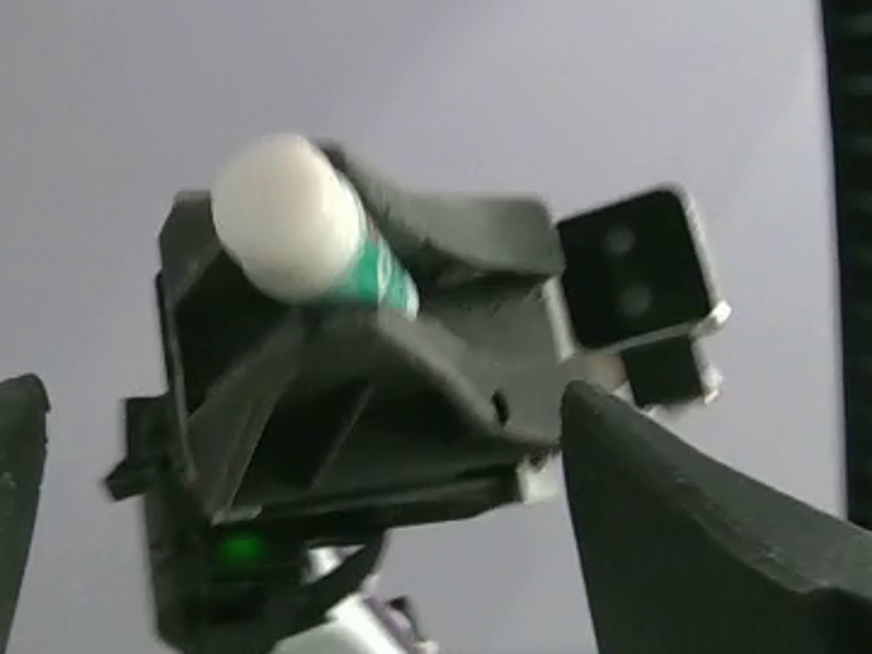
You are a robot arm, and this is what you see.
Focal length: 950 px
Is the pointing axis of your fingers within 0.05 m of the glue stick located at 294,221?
Yes
